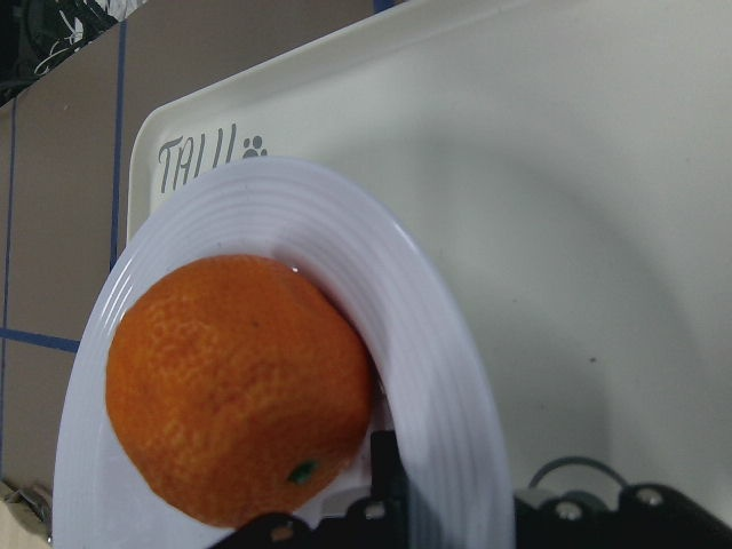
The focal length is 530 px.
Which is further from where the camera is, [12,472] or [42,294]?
[12,472]

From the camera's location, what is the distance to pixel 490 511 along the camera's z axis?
0.113 meters

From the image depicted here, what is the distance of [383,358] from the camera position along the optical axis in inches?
5.11

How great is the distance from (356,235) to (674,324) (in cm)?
8.9

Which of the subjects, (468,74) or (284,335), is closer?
(284,335)

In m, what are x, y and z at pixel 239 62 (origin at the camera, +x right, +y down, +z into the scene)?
(-0.071, -0.111, 0.282)

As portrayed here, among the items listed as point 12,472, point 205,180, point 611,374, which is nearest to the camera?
point 611,374

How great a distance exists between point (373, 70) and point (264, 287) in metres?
0.118

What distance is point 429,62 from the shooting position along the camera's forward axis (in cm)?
19.9

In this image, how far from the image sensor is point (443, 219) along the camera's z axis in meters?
0.190

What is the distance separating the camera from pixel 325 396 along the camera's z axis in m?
0.133

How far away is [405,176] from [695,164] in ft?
0.317

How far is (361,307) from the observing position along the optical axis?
0.135 meters

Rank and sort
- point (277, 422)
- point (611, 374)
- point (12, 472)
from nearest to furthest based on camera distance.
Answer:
point (277, 422) → point (611, 374) → point (12, 472)

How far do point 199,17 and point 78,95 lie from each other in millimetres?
175

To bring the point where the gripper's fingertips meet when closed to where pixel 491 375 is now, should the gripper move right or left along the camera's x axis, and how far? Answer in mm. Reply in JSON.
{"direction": "right", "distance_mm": 28}

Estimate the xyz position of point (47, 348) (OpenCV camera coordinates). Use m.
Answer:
(-0.271, 0.064, 0.438)

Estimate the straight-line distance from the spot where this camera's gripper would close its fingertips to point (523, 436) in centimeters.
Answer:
3.8

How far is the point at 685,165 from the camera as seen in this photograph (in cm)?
14.3

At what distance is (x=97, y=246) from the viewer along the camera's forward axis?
1.254ft

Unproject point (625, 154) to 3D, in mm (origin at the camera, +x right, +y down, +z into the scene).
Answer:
(73, -34, 153)

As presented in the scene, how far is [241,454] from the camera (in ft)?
0.415

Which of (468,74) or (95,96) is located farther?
(95,96)

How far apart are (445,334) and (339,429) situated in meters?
0.042

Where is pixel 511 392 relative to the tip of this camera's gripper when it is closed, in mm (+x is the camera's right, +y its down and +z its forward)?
(34, -21, 10)

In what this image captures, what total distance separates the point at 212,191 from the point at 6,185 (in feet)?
1.601

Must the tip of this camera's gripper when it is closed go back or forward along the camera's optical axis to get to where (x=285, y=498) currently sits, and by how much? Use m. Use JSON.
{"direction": "back", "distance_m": 0.021}
